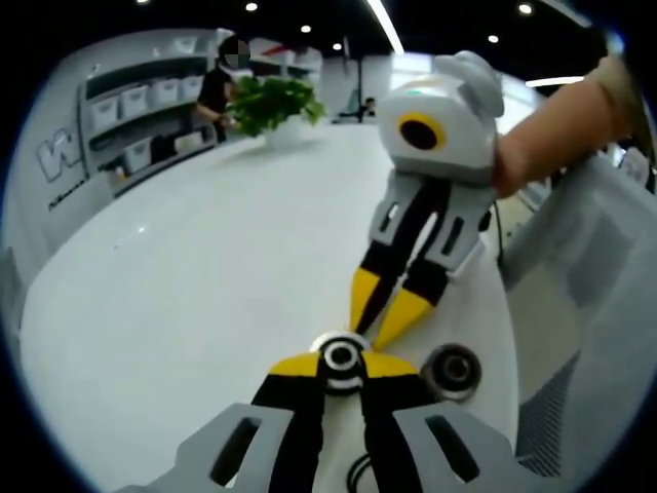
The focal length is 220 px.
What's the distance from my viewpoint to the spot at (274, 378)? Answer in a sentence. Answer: The depth is 8.0cm.
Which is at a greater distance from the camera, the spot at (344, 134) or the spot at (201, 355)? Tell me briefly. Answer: the spot at (344, 134)
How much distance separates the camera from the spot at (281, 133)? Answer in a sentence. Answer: It's about 66.6cm away.
